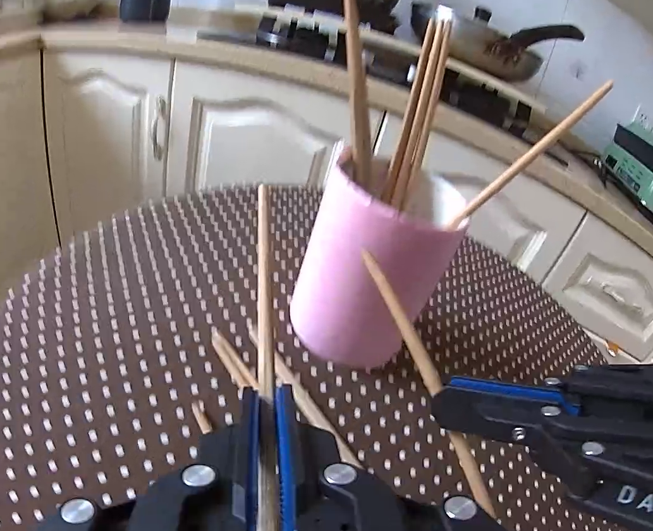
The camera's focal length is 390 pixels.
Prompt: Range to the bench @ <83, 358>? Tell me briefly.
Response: About 18.3 centimetres.

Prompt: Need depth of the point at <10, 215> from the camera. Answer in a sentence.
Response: That's 75.3 centimetres.

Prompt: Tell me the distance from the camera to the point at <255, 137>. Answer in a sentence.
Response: The camera is 69.4 centimetres from the point at <255, 137>.

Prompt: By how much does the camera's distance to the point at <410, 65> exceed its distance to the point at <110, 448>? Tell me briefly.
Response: Estimated 54.4 centimetres.

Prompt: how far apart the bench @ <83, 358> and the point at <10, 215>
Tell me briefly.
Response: ~89.8 centimetres

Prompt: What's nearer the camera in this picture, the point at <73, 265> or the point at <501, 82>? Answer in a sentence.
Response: It's the point at <73, 265>.

